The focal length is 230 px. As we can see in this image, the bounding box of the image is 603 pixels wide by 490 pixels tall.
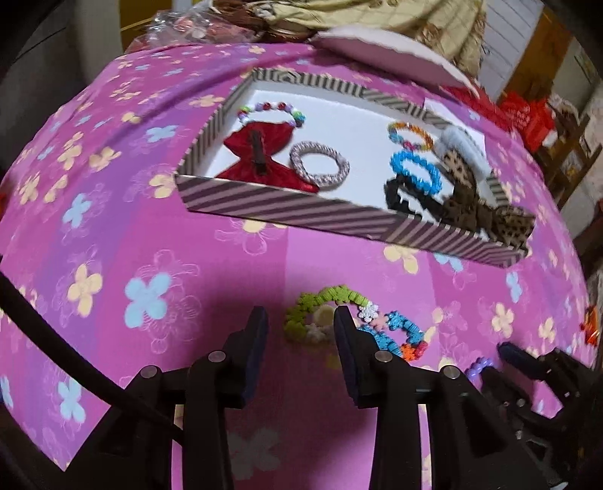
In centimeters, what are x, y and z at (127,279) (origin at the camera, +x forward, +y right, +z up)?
(12.6, -12.1, -1.8)

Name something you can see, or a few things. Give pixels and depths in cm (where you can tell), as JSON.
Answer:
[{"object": "flower bracelet", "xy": [341, 296]}, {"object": "red bow", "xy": [260, 158], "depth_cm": 16.4}, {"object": "striped box", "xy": [302, 217], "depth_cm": 15.3}]

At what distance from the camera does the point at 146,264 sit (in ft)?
0.441

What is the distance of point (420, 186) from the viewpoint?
0.668 feet

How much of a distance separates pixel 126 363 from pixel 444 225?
9.09 inches

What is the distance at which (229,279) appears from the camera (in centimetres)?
14.1

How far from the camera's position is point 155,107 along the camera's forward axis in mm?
205

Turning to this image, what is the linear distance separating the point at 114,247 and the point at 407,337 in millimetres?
224

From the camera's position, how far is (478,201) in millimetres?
200

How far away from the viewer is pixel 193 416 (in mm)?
48

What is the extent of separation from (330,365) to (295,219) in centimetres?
9.6

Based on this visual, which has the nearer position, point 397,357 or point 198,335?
point 397,357

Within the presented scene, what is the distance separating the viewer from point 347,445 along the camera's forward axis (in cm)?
10.2

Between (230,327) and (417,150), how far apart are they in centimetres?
28.5

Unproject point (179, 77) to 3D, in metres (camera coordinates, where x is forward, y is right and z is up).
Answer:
(0.282, -0.219, 0.313)

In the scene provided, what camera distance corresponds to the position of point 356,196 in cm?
18.8

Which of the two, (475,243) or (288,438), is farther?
(475,243)

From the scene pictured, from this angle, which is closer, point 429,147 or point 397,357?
point 397,357
